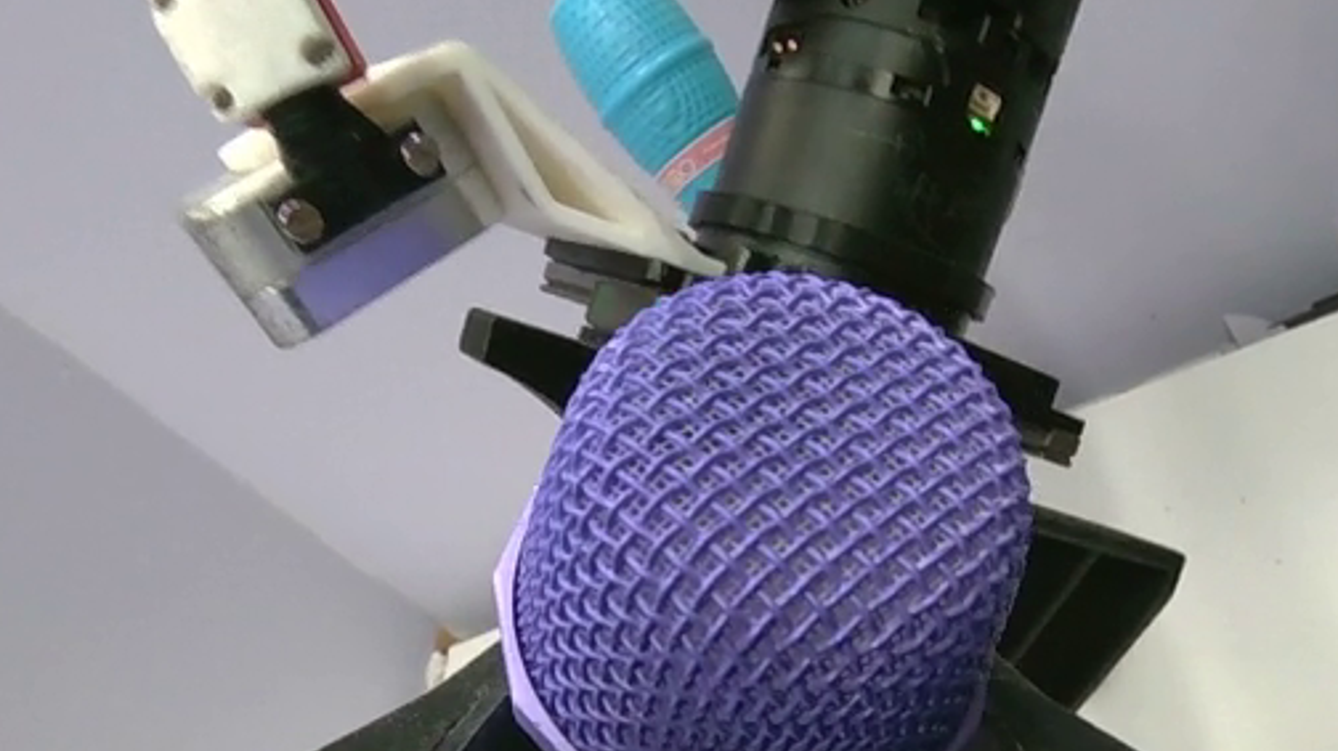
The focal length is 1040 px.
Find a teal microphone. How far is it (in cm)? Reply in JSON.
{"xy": [643, 62], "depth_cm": 33.2}
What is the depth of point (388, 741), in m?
0.097
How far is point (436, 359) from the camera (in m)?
0.690
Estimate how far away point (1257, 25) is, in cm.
54.2
